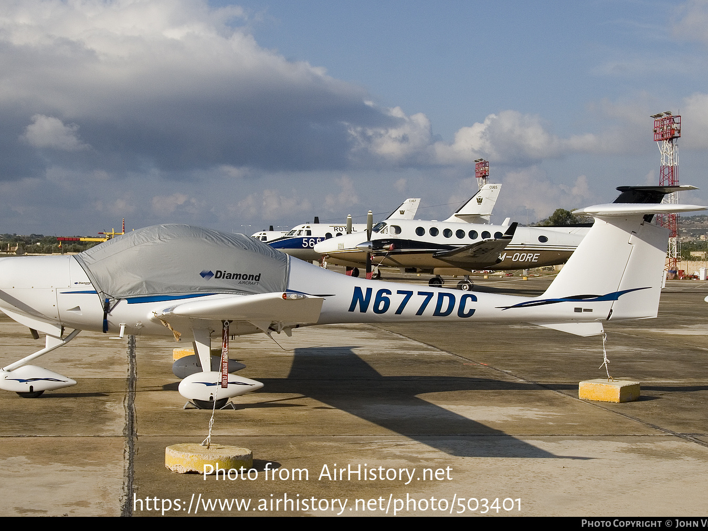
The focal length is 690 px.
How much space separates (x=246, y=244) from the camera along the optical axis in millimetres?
8750

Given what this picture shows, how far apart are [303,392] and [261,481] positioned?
3791 millimetres

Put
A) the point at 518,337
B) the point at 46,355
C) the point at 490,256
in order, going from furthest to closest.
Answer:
the point at 490,256 → the point at 518,337 → the point at 46,355

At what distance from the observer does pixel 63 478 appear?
17.5ft

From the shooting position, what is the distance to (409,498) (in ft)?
17.0

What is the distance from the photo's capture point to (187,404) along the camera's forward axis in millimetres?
8132

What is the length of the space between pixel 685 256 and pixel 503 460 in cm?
7634

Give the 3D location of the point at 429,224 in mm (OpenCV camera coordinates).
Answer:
(3289, -1774, 30166)

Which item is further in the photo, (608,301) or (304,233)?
(304,233)

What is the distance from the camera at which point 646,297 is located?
947cm

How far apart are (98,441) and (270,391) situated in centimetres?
314

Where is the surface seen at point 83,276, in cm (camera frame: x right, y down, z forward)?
(-327, 13, 819)

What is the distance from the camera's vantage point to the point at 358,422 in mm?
7644

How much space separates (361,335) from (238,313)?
9149 mm

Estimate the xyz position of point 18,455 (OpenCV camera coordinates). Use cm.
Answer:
(-294, 166, 591)

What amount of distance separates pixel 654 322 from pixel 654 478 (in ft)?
53.6

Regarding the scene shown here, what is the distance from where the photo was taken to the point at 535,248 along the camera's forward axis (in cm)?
2978

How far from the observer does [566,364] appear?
1242 cm

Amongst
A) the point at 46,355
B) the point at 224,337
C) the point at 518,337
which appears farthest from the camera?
the point at 518,337

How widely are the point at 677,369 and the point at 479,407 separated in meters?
5.23

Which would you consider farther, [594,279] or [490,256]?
[490,256]

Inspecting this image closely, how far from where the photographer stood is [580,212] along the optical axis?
927 centimetres

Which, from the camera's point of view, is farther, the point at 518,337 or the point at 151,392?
the point at 518,337
